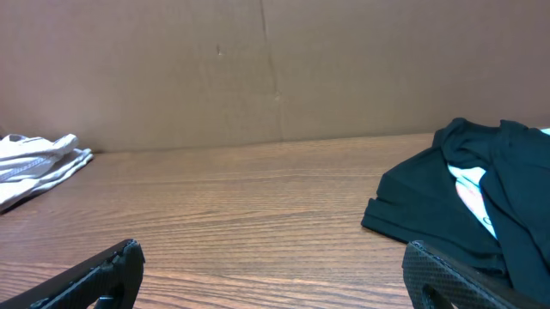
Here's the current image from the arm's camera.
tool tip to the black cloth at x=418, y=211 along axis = 22 centimeters
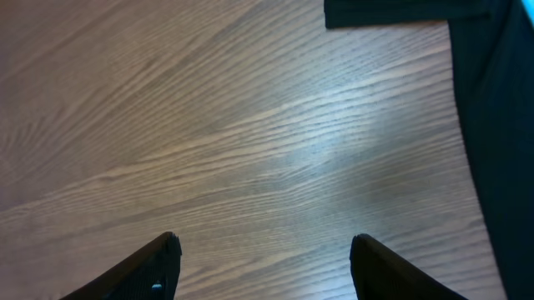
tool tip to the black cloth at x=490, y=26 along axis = 18 centimeters
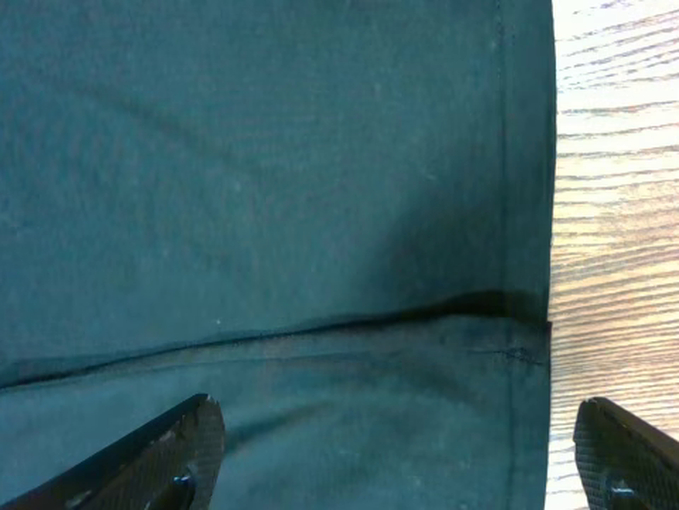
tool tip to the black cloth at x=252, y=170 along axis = 14 centimeters
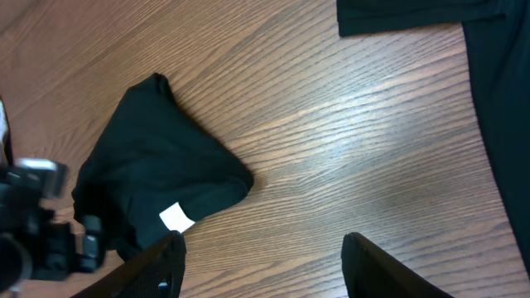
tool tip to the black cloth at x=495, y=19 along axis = 19 centimeters
